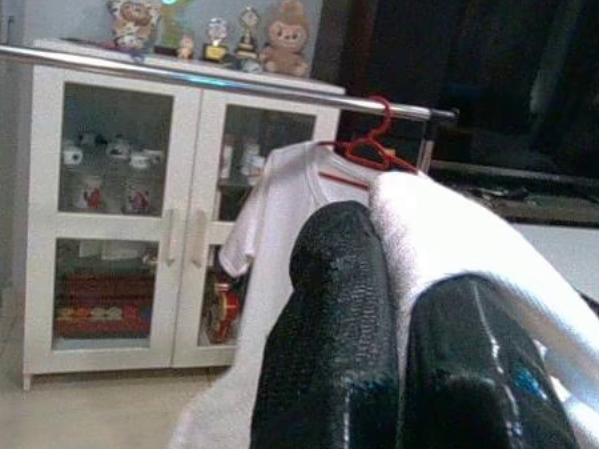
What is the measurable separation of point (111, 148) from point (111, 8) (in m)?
0.406

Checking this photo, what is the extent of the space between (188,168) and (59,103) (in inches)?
12.09

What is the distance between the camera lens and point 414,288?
7.0 centimetres

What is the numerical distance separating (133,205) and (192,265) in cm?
20.5

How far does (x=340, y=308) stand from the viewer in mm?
65

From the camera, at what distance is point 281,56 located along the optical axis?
1500mm

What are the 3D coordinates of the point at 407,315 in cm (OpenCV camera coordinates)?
(1.4, 1.1, 6.8)

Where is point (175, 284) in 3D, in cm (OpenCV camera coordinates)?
(-30.6, 14.7, 138.6)

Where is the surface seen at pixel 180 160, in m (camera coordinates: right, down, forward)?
(-0.278, -0.152, 1.290)

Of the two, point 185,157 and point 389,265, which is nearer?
point 389,265

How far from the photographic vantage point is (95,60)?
72.7 centimetres

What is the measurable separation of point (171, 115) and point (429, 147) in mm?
656

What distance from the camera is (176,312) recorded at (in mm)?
1415

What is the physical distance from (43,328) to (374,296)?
4.672ft

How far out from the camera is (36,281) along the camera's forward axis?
129.0 centimetres

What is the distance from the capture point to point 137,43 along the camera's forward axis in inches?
55.88

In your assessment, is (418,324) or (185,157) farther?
(185,157)

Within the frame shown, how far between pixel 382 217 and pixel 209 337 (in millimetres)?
1442

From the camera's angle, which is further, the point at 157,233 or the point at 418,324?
the point at 157,233

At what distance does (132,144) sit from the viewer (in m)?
1.308

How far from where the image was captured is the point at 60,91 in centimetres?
117.3
